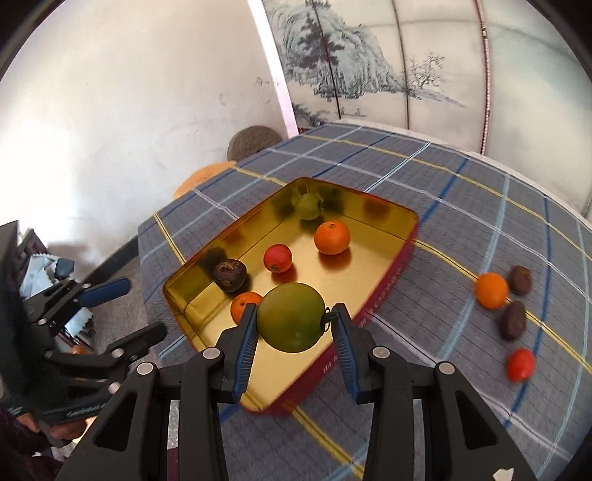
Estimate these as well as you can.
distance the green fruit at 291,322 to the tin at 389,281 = 12 cm.
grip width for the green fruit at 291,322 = 3 cm.
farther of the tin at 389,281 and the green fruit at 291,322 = The tin.
